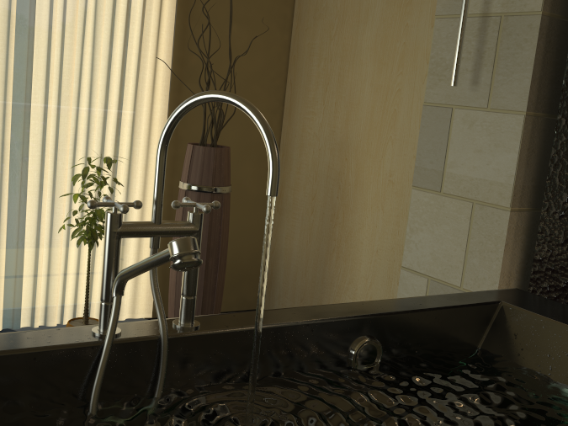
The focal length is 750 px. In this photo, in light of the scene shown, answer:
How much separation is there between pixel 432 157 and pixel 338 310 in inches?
46.8

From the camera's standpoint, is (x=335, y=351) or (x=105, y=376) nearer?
(x=105, y=376)

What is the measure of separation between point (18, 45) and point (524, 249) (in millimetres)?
2250

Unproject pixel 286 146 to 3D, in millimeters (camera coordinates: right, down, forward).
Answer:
(14, -358, 4054)

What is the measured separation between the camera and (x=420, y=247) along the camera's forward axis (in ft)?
9.05

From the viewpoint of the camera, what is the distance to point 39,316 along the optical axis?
11.4ft

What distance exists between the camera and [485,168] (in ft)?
8.22

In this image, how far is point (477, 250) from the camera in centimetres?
253

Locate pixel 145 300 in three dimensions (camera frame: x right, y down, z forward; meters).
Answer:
(-0.71, 0.45, 3.79)

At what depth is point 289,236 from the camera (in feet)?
13.2

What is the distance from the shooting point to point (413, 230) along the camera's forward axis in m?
2.79

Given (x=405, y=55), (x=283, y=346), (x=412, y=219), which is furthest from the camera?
(x=405, y=55)

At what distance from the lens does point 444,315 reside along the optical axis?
1.81 metres

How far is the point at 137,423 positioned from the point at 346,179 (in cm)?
249

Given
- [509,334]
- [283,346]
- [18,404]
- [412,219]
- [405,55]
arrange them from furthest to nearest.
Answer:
[405,55]
[412,219]
[509,334]
[283,346]
[18,404]

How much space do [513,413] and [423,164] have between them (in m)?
1.38

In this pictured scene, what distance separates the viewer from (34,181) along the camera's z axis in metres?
3.38

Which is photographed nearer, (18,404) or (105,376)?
(18,404)

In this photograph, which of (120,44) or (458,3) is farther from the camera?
(120,44)

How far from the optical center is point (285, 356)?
5.10 feet

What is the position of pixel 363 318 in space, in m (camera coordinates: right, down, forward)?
(0.18, 0.24, 1.66)

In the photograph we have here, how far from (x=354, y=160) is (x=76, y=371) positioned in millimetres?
2444

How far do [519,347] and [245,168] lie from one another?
2.40m
